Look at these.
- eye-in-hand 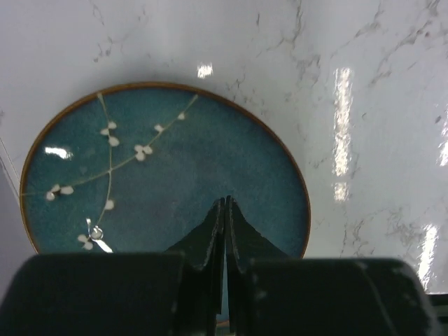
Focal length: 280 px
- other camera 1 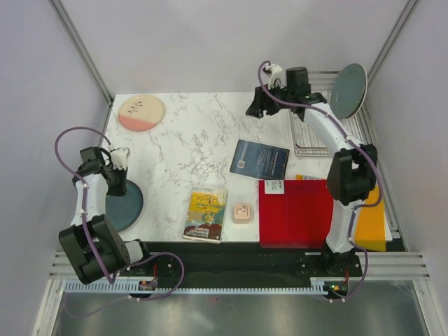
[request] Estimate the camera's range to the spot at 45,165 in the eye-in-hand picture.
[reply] 0.192 m.
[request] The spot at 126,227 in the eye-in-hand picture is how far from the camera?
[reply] 0.233 m.
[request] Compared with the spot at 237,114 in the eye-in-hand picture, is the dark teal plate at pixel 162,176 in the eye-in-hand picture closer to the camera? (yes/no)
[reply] No.
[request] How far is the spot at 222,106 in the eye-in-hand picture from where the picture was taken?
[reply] 0.175 m.
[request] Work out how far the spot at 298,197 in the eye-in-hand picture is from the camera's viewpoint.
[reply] 0.198 m.
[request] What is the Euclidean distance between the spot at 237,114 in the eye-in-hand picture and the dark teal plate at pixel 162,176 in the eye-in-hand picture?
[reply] 0.080 m.
